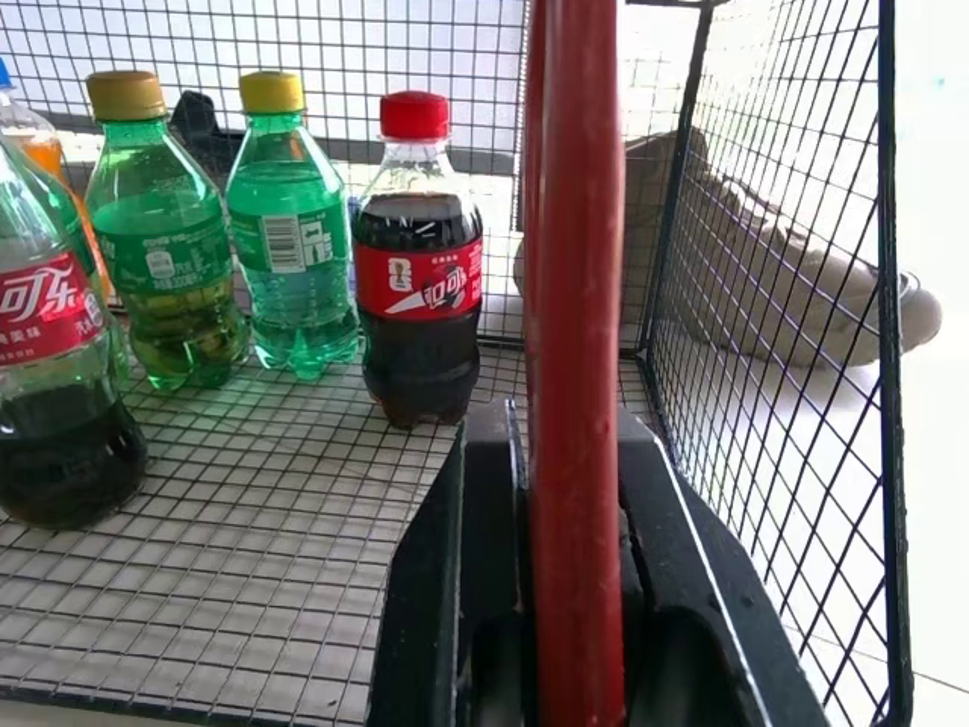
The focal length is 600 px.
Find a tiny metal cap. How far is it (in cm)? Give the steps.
Location: (123, 94)
Endpoints: (125, 72), (127, 120)
Size in pixels = √((127 - 125)² + (120 - 72)²) = 48 px
Real size ≈ 2.1 cm
Distance from the camera = focal length × real size / size in pixels = 600 × 2.1 / 48 = 26.2 cm
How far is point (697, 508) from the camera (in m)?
0.07
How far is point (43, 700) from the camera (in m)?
0.18
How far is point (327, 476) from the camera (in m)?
0.27
